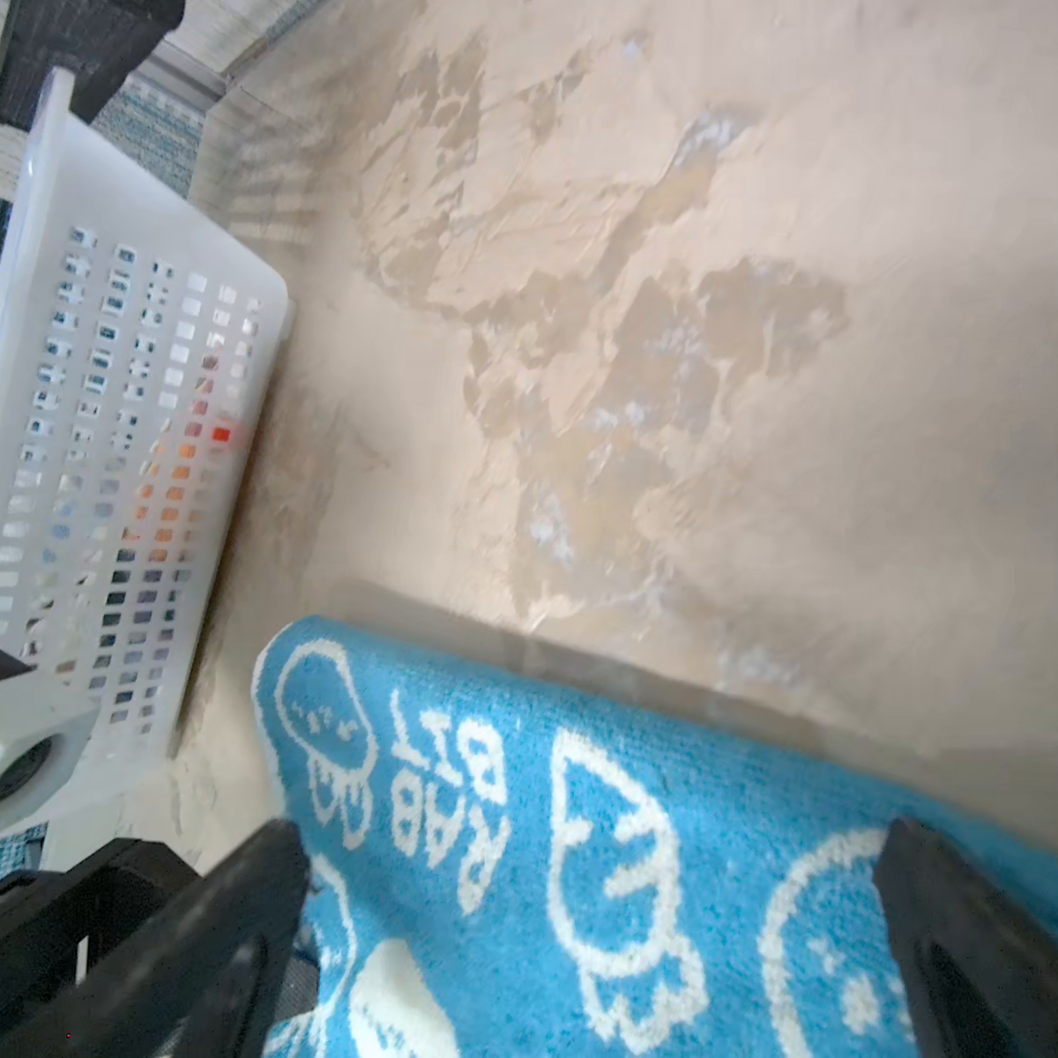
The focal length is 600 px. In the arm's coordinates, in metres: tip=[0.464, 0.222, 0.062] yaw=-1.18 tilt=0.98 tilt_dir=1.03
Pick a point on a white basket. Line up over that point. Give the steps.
White basket: at (135, 324)
Spot straight below the gripper: (694, 827)
Gap right in the picture ≈ -0.228 m
Gap up in the picture ≈ 0.168 m
Picture right, in the arm's axes = (cos(yaw), sin(yaw)) = (cos(-1.18), sin(-1.18)) = (0.381, -0.925)
Picture up, in the arm's axes = (-sin(yaw), cos(yaw)) = (0.925, 0.381)
Move = gap right × picture right + gap up × picture up = -0.228 × (0.381, -0.925) + 0.168 × (0.925, 0.381) = (0.069, 0.275) m
New position = tip + move = (0.464, 0.222) + (0.069, 0.275) = (0.533, 0.497) m
Distance to move = √(0.069² + 0.275²) = 0.284 m
Lined up already (within 0.02 m)? 0.284 ≥ 0.02, so no
